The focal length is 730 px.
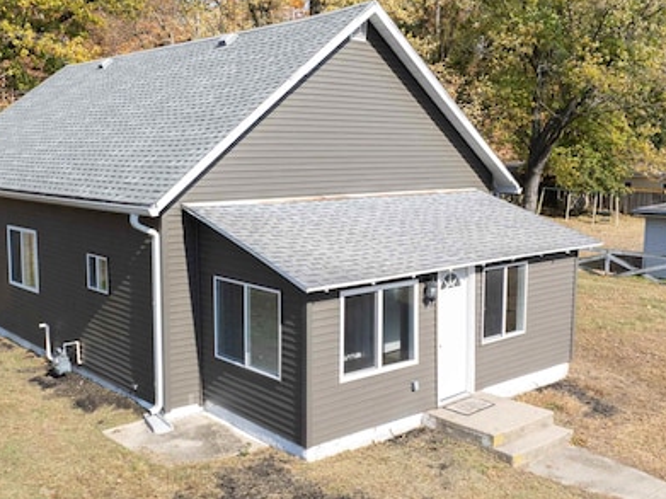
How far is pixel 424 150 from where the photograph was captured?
49.0 feet

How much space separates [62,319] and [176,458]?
518 cm

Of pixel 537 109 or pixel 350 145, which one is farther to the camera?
pixel 537 109

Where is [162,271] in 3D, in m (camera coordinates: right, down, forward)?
(-2.69, 0.35, 11.36)

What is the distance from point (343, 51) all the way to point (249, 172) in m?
2.94

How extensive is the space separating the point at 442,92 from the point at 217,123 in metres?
4.67

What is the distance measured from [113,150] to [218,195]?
2.95 m

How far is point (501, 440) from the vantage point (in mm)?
10913

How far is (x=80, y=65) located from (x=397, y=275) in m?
14.8

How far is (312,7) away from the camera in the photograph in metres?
29.2

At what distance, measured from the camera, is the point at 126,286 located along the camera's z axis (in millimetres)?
12158

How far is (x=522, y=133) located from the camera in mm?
35083

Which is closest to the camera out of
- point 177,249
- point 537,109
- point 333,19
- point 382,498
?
point 382,498

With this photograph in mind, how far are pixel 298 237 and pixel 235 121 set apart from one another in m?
2.26

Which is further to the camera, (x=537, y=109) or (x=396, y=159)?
(x=537, y=109)

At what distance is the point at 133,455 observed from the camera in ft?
33.8

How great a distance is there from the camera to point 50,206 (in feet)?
45.9

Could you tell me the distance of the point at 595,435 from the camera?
11.8 meters

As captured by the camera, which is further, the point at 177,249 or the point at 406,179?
the point at 406,179

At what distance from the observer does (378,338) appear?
36.2 feet

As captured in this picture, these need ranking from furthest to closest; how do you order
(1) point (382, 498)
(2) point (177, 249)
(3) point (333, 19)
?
(3) point (333, 19) → (2) point (177, 249) → (1) point (382, 498)

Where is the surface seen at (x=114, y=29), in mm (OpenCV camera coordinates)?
(-11545, -11641, 37697)

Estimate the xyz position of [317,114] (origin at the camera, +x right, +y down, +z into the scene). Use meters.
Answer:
(-0.28, -2.40, 12.98)
